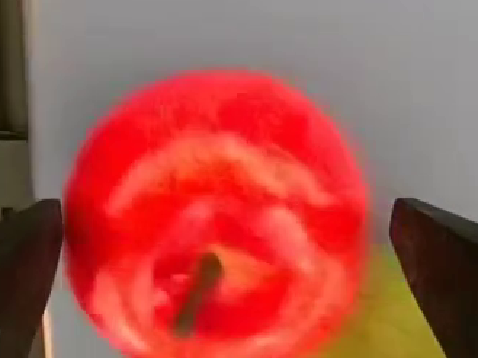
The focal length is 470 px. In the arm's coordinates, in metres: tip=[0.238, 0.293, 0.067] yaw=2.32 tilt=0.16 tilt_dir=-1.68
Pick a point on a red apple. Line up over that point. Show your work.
Red apple: at (208, 184)
Spot straight below the gripper: (225, 214)
Offset right in the picture ≈ -0.003 m
Offset up in the picture ≈ 0.011 m
Picture right, in the arm's axes = (cos(yaw), sin(yaw)) = (cos(2.32), sin(2.32)) = (-0.681, 0.732)
Picture up, in the arm's axes = (-sin(yaw), cos(yaw)) = (-0.732, -0.681)
Move = offset right × picture right + offset up × picture up = -0.003 × (-0.681, 0.732) + 0.011 × (-0.732, -0.681) = (-0.006, -0.010) m
Target = tip + move = (0.238, 0.293) + (-0.006, -0.010) = (0.232, 0.283) m
Distance to move = √((-0.006)² + (-0.010)²) = 0.012 m
Lined up to begin with (within 0.02 m)? 0.012 < 0.02, so yes
